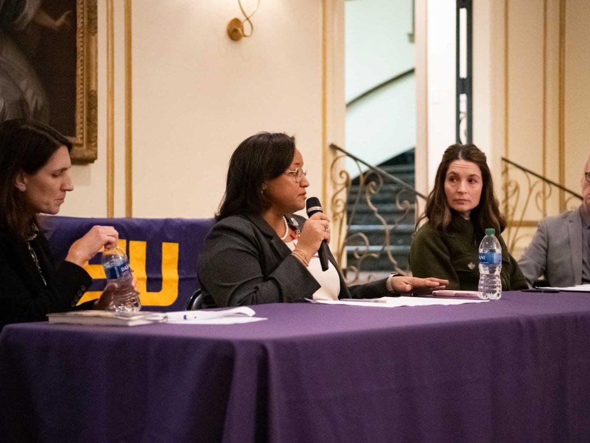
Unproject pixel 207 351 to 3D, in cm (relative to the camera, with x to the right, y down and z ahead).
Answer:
(-15, 23, 150)

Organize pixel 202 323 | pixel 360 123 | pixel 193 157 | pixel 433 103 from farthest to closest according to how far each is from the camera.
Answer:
pixel 360 123 > pixel 433 103 > pixel 193 157 > pixel 202 323

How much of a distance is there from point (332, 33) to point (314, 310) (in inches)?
171

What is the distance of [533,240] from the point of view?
4.03 m

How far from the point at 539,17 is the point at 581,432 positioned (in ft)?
20.2

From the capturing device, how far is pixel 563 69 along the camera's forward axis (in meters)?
7.71

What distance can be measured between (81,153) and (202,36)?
122 cm

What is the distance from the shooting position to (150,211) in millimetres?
5043

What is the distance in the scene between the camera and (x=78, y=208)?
4.64 m

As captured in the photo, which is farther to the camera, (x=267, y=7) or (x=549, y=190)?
(x=549, y=190)

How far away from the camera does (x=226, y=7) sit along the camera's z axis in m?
5.47

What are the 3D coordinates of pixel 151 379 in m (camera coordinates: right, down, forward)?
(-0.27, 0.30, 1.60)

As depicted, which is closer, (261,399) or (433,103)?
(261,399)

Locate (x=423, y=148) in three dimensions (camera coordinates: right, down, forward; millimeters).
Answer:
(1068, -605, 7010)

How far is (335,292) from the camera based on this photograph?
294cm

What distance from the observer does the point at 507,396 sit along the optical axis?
76.5 inches

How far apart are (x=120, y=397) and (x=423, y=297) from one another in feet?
3.90

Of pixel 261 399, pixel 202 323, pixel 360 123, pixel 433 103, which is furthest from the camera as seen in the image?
pixel 360 123

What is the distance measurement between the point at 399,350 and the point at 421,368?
0.07 meters

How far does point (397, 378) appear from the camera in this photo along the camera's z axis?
171cm

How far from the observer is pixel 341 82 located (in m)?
6.24

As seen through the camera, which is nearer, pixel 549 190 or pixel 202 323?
pixel 202 323

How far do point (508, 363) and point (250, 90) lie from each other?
3.92 meters
